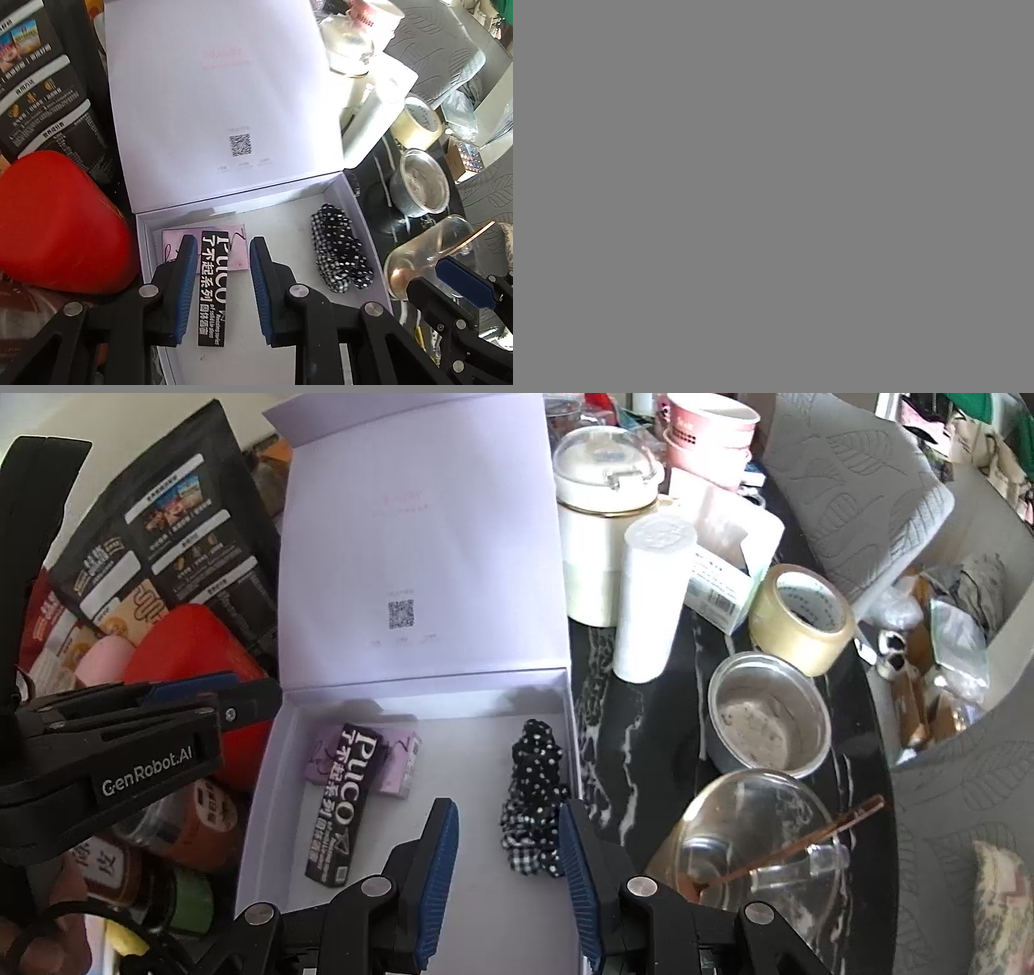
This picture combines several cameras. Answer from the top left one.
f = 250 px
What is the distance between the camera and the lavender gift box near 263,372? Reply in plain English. The camera is separated from the lavender gift box near 263,372 by 20.6cm.
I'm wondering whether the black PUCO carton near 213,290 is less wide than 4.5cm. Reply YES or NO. YES
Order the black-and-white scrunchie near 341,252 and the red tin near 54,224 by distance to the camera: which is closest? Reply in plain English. Looking at the black-and-white scrunchie near 341,252 and the red tin near 54,224, what sits nearer the lens is the red tin.
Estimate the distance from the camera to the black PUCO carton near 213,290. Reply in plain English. The black PUCO carton near 213,290 is at a depth of 22.1cm.
